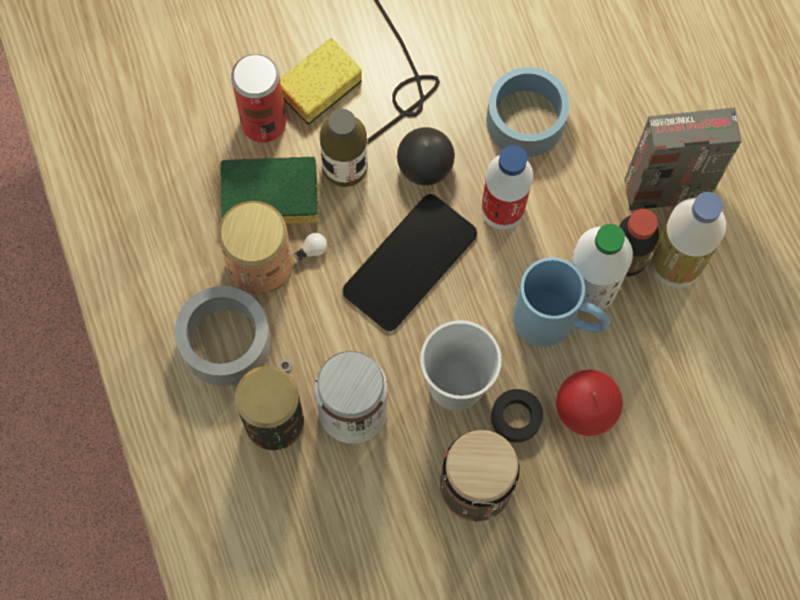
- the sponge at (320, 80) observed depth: 184cm.
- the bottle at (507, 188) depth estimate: 172cm.
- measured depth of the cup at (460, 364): 178cm.
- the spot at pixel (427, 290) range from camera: 180cm.
